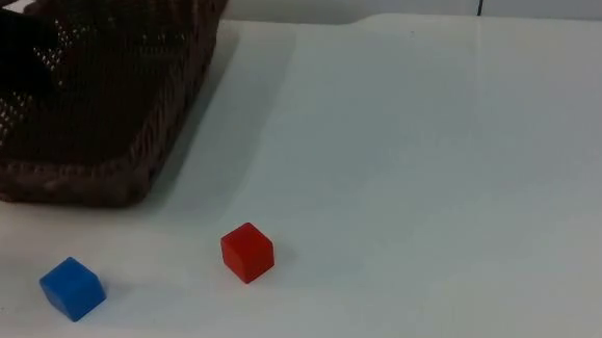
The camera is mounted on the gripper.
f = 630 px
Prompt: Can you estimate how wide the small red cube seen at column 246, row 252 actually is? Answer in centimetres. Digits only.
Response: 4.3

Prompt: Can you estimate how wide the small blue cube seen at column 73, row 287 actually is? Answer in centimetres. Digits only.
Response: 3.7

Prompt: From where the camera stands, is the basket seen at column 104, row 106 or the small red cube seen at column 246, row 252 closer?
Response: small red cube

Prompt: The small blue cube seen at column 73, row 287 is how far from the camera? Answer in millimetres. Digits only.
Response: 458

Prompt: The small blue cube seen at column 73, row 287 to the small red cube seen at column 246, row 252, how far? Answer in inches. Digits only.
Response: 4.9

